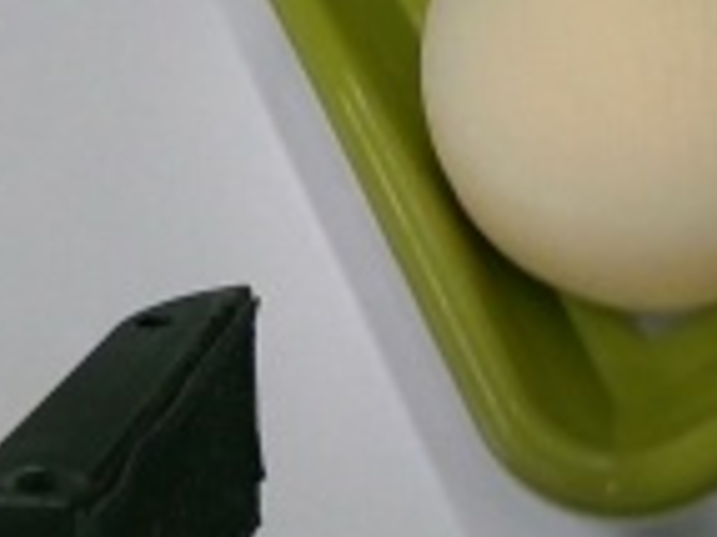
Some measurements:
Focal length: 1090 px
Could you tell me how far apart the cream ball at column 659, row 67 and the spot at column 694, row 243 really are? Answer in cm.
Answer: 2.4 cm.
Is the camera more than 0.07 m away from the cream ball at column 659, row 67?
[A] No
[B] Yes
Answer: B
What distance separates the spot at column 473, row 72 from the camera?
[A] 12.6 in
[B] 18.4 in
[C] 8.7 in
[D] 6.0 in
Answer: D
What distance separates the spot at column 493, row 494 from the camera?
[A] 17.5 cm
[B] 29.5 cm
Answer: A
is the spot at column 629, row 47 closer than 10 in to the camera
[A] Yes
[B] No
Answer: A
